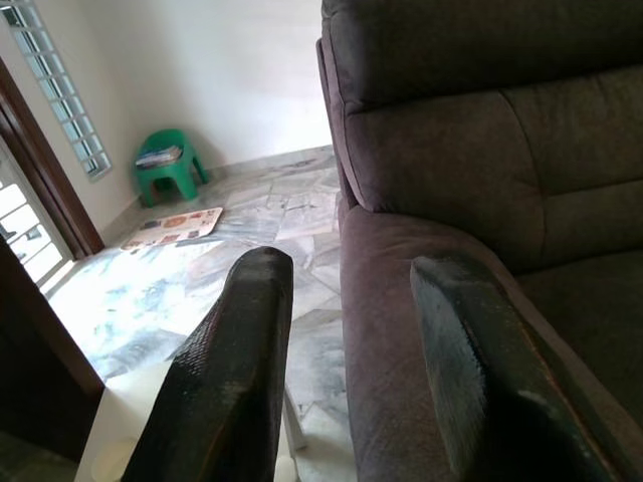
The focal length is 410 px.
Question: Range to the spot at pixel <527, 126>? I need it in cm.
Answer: Estimated at 67.8 cm.

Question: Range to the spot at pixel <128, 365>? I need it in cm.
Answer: Estimated at 137.4 cm.

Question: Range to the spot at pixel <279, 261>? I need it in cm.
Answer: Estimated at 9.0 cm.

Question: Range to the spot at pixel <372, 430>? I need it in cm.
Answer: Estimated at 37.3 cm.

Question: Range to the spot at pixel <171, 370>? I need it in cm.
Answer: Estimated at 6.2 cm.

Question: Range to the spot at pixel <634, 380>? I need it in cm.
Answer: Estimated at 48.4 cm.

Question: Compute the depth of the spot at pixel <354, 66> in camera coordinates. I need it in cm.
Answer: Roughly 68.3 cm from the viewpoint.

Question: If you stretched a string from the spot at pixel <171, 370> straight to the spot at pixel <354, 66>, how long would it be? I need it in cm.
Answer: roughly 69.8 cm

